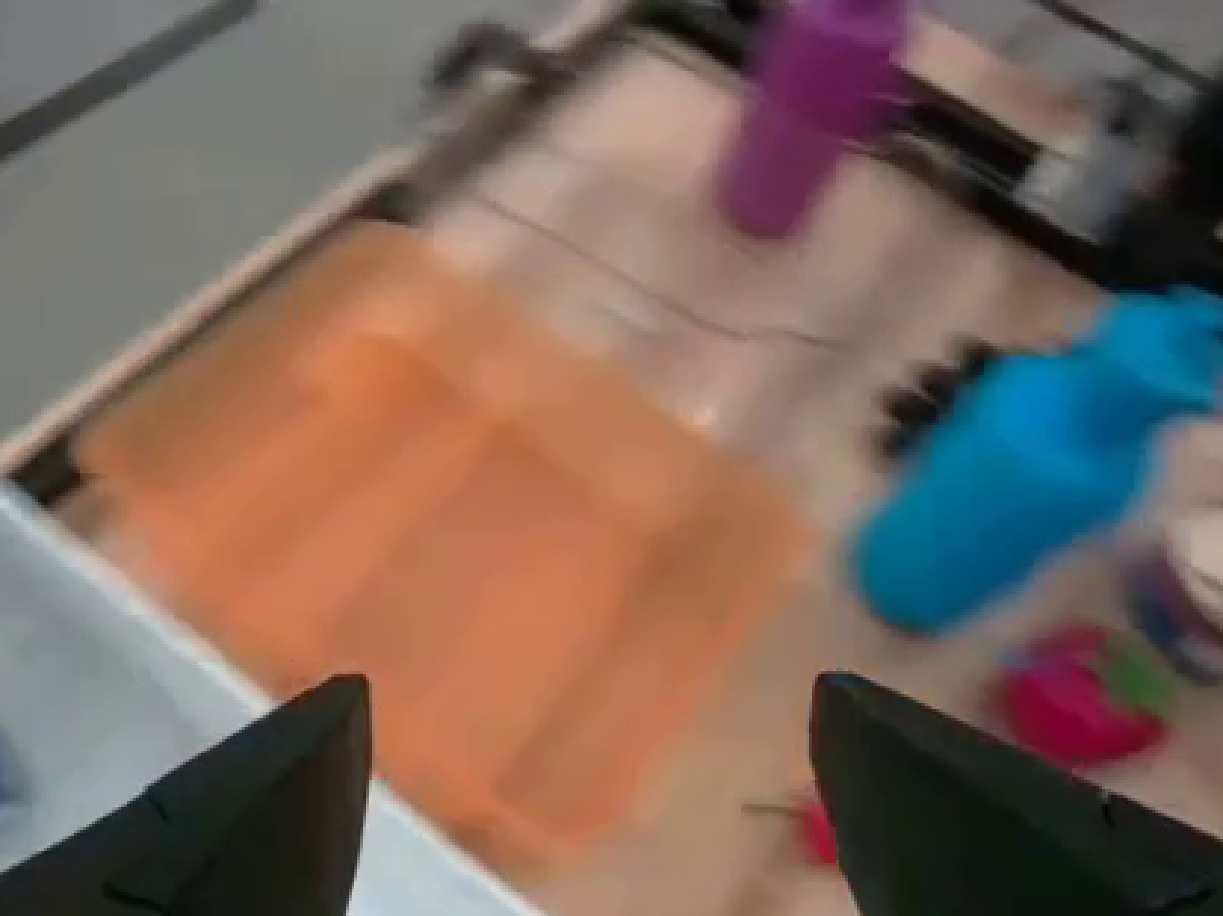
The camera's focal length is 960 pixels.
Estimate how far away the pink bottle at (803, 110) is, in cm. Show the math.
Actual size: about 6.7 cm
Endpoints: (750, 94), (868, 131)
Apparent size = sqrt((868 - 750)^2 + (131 - 94)^2) = 124 px
Distance = focal length * actual size / apparent size = 960 * 6.7 / 124 = 51.9 cm
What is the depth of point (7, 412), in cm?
141.3
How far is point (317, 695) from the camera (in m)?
0.097
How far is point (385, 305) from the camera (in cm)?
49.5
